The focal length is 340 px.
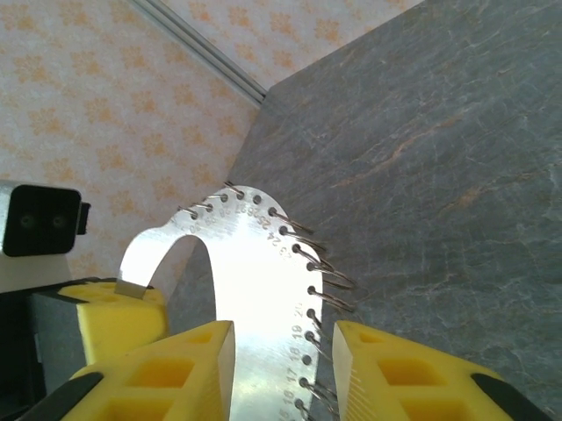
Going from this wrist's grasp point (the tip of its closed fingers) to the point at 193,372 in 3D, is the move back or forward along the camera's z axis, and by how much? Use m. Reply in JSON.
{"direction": "back", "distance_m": 0.028}

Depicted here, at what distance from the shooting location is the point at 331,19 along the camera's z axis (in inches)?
24.19

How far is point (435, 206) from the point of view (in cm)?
31.9

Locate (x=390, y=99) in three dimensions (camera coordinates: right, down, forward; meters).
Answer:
(0.139, -0.143, 0.450)

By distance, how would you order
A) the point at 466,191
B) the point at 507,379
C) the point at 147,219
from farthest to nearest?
1. the point at 147,219
2. the point at 466,191
3. the point at 507,379

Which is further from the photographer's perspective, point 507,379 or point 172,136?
point 172,136

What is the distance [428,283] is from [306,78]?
53.4cm

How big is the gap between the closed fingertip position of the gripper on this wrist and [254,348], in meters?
0.057

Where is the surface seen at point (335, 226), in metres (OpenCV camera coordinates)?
(0.061, 0.023, 0.412)

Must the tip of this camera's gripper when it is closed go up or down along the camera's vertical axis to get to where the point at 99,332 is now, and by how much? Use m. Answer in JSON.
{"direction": "down", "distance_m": 0.023}

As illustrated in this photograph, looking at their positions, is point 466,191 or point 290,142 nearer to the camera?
point 466,191

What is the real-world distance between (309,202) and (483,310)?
0.880ft

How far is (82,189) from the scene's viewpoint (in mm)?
660

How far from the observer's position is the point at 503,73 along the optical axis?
0.334 meters

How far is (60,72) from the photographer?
645 millimetres

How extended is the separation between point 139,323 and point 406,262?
0.235 metres

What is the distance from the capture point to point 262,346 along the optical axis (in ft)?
0.464

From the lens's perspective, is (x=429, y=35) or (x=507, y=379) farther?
(x=429, y=35)

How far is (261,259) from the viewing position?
147mm

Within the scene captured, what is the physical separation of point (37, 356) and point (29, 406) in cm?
2.4

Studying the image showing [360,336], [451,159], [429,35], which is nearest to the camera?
[360,336]

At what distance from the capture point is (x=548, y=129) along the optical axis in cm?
27.4

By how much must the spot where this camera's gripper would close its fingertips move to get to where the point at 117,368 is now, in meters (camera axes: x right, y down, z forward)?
(-0.033, -0.004, -0.028)

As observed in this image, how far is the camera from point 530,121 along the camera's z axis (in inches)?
11.36

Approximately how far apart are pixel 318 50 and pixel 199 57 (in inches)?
11.52

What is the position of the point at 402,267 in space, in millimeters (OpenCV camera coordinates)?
(108, 55, 314)

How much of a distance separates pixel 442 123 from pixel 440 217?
11.5 centimetres
